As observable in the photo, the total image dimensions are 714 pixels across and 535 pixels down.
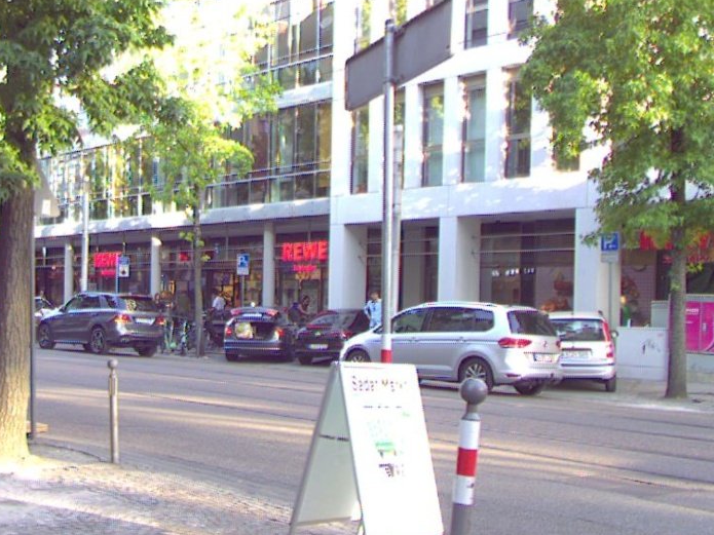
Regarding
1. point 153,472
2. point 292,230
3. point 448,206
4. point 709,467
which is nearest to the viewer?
point 153,472

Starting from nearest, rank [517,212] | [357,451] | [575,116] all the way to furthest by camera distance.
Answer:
1. [357,451]
2. [575,116]
3. [517,212]

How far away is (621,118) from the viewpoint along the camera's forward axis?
875 inches

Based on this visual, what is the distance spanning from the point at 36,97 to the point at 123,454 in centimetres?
324

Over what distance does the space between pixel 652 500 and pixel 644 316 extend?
1660 cm

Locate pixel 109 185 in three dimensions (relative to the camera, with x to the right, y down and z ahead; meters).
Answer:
(-11.42, -3.75, 45.98)

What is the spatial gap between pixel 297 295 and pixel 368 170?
6.13 meters

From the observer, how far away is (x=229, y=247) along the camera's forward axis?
3437 cm

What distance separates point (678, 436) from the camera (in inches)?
500

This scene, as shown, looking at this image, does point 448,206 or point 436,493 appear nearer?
point 436,493

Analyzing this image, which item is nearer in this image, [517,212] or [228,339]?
[228,339]

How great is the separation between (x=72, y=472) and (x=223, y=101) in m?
22.2

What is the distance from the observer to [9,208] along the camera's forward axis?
909cm

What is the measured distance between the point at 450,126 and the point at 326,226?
504cm

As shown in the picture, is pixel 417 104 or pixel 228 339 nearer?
pixel 228 339

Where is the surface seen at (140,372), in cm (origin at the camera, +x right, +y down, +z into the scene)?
(-397, 185, 1824)

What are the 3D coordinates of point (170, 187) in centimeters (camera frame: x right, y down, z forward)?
(-570, -239, 3057)

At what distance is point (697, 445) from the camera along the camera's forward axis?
12.0 metres

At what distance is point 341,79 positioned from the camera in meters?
7.29

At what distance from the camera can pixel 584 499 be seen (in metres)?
8.36

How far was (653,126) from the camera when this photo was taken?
20288 millimetres

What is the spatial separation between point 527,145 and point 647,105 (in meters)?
8.11

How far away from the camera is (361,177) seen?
31195mm
